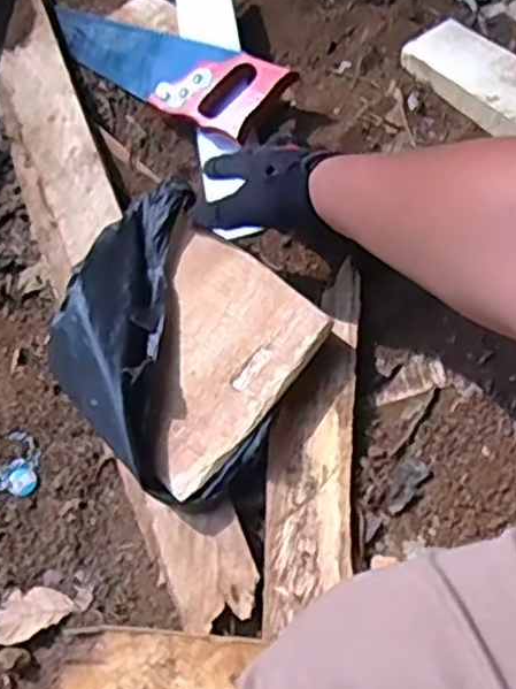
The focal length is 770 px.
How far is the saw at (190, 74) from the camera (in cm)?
84.5
